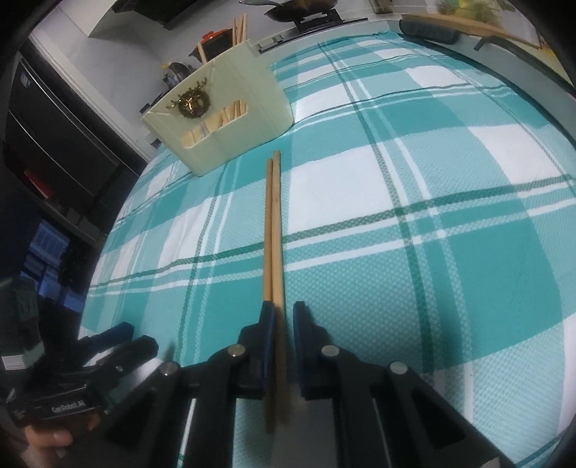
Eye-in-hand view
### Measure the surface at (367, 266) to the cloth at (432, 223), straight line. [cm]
5.0 cm

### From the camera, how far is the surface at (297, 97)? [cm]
29.0 cm

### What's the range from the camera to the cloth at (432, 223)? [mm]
112 mm

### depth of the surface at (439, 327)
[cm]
8.5 cm

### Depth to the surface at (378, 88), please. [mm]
211 mm

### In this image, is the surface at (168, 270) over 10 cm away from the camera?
yes

